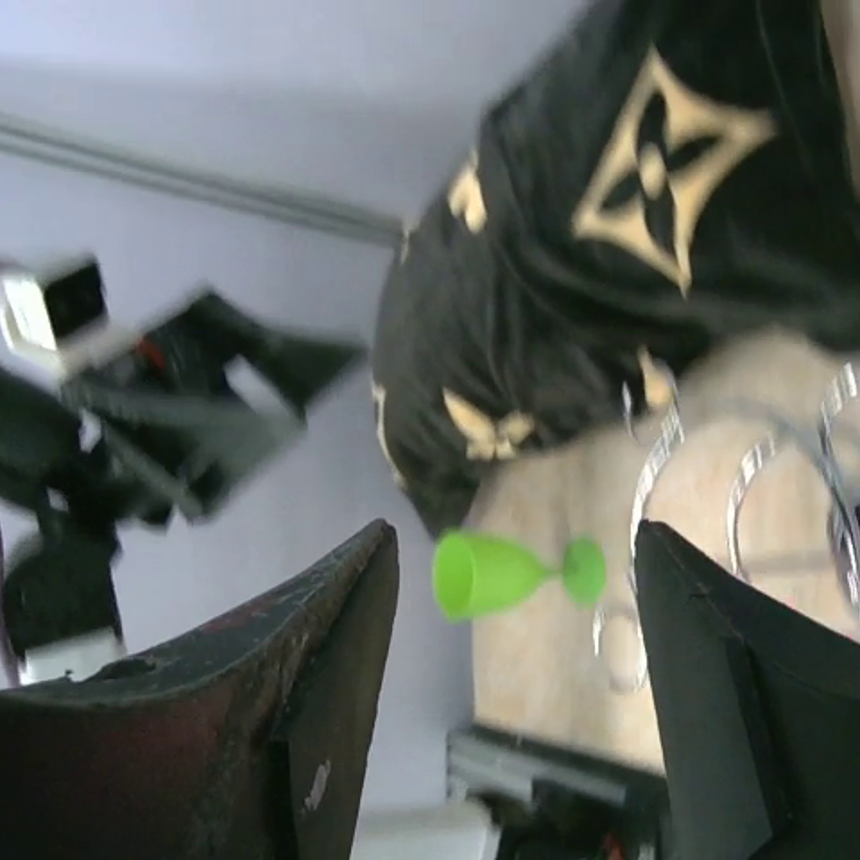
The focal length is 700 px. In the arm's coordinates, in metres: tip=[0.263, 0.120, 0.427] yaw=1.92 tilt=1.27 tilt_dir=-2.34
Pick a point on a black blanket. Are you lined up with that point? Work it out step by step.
Black blanket: pixel (651, 201)
Where the gripper would land if lowered vertically: right of the image
Offset right in the image ≈ -0.184 m
Offset up in the image ≈ 0.228 m
Image right, in the arm's axes = (cos(yaw), sin(yaw)) = (cos(1.92), sin(1.92)) = (-0.342, 0.940)
Image up, in the arm's axes = (-sin(yaw), cos(yaw)) = (-0.940, -0.342)
Move = offset right · image right + offset up · image up = -0.184 · (-0.342, 0.940) + 0.228 · (-0.940, -0.342) = (-0.151, -0.251) m
Target = tip + move = (0.263, 0.120) + (-0.151, -0.251) = (0.112, -0.131) m
Length of the move = √((-0.151)² + (-0.251)²) = 0.293 m
Lined up (within 0.02 m)? 0.293 ≥ 0.02, so no
